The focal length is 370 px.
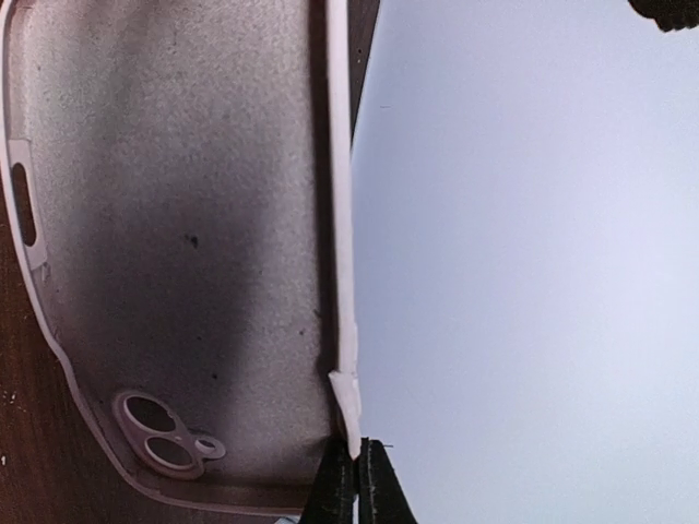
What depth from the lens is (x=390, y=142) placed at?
25.03 inches

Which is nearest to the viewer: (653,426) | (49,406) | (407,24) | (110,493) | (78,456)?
(49,406)

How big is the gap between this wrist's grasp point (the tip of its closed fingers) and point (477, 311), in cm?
52.0

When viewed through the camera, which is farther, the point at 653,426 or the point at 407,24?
the point at 407,24

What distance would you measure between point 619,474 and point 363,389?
50.4cm

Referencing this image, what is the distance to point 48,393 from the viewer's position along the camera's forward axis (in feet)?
0.724

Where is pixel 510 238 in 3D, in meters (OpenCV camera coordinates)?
(0.248, -0.034, 0.556)

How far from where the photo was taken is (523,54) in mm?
542

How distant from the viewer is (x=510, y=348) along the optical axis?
55.0 centimetres

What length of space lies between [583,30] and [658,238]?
0.392m

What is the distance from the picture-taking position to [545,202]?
534mm

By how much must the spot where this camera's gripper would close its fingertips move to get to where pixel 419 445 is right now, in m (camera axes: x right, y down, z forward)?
(0.115, 0.279, 0.509)

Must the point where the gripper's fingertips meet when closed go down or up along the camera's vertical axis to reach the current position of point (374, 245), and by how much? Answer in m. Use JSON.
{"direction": "up", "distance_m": 0.080}

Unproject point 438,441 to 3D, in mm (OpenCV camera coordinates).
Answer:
(147, 320, 589)

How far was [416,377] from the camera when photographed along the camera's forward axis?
23.95 inches

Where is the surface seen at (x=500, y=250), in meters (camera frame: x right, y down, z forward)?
(0.232, -0.015, 0.561)

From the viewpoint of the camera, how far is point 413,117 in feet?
2.036

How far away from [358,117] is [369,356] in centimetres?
43.8

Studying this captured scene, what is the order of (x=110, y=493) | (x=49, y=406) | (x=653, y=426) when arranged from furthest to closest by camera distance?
(x=653, y=426) → (x=110, y=493) → (x=49, y=406)

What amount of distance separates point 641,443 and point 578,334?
0.244m

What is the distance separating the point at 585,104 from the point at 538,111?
0.088 meters

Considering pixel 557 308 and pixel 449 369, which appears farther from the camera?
pixel 449 369

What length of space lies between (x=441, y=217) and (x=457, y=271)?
0.301ft

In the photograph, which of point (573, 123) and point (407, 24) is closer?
point (573, 123)

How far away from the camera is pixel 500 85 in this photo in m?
0.561

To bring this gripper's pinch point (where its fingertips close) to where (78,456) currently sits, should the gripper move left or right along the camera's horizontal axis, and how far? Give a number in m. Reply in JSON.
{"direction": "left", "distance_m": 0.260}

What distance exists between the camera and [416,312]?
612 millimetres
